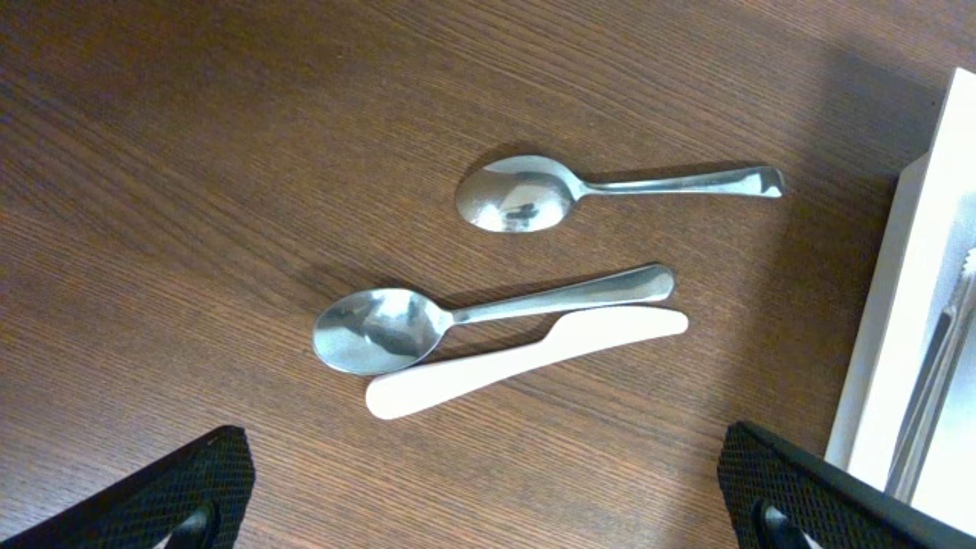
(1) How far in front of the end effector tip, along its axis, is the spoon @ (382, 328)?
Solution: Around 0.135 metres
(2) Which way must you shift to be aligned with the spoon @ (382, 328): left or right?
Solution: Left
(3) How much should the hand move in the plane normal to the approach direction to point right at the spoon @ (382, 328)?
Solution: 0.052 metres left, 0.057 metres down
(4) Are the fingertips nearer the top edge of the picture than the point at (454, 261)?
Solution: No
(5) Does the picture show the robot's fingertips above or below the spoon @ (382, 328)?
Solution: Below
